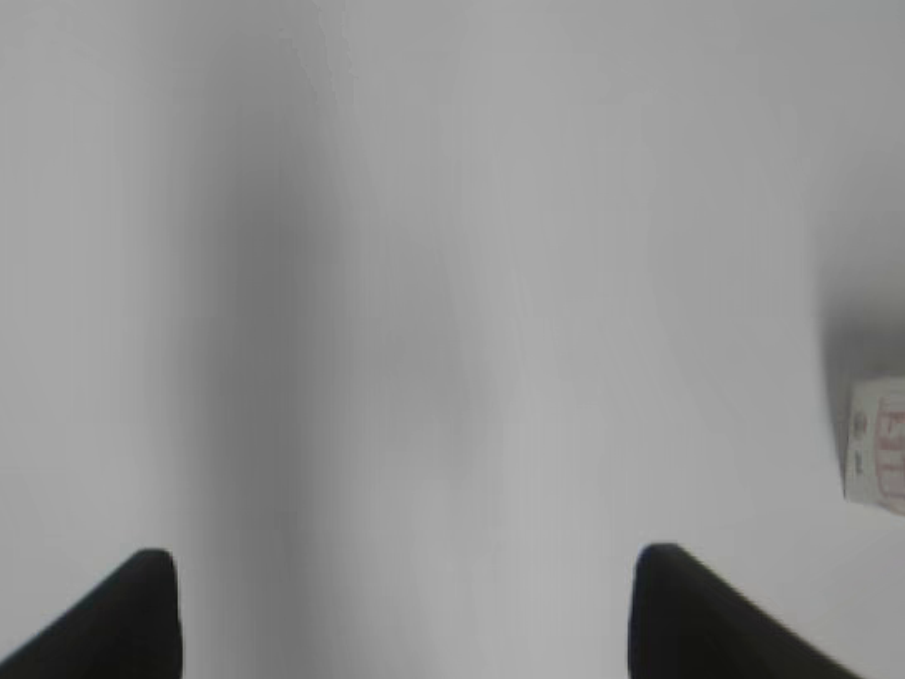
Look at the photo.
Based on this wrist cam shot, is the bottle left of where the TCP is now? True or false?
Answer: False
4.3 inches forward along the gripper axis — would that still leave it short of the bottle? True or false?
Answer: True
